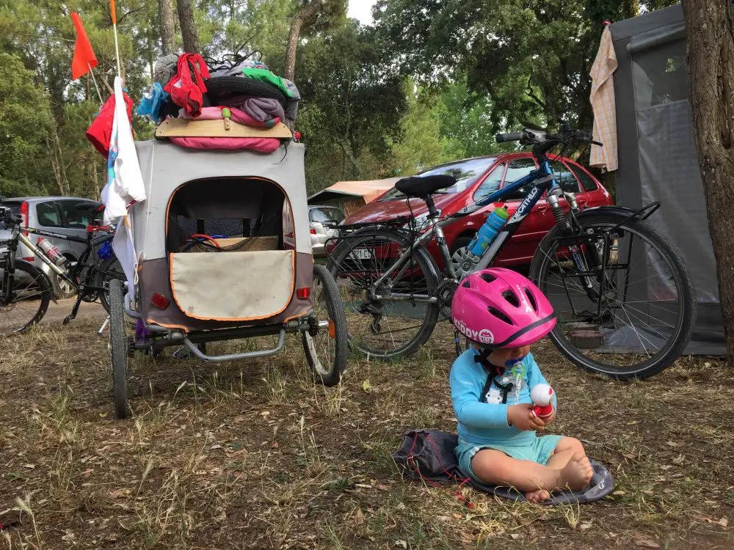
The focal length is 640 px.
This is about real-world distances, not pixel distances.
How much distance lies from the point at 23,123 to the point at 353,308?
961 inches

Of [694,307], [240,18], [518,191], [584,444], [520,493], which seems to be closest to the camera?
[520,493]

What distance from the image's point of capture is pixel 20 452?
321 cm

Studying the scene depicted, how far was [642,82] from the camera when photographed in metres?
4.93

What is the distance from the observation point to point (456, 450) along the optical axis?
2.64 metres

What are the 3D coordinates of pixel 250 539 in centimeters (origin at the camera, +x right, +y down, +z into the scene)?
(-41, 93, 225)

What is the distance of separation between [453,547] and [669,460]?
3.97ft

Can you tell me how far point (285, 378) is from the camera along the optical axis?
4289 millimetres

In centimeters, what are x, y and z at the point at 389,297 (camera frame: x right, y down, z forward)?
(17, 17, 484)

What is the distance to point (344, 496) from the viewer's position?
2535 millimetres

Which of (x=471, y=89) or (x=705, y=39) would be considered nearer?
(x=705, y=39)

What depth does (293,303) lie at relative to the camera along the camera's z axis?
3854 mm

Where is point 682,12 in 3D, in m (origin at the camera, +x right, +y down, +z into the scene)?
(2.24, -1.87, 4.55)

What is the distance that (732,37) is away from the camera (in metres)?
3.90

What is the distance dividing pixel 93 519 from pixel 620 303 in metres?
3.24

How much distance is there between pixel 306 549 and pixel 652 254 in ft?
9.70

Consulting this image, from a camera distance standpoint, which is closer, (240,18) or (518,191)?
(518,191)

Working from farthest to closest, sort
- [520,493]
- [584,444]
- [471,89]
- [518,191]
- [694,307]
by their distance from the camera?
1. [471,89]
2. [518,191]
3. [694,307]
4. [584,444]
5. [520,493]

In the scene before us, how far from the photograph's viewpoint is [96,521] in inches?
95.0

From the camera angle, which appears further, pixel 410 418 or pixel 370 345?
pixel 370 345

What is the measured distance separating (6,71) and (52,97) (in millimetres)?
6927

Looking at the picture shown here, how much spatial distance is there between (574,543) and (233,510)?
1.25 m

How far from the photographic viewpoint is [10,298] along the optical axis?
6.71 metres
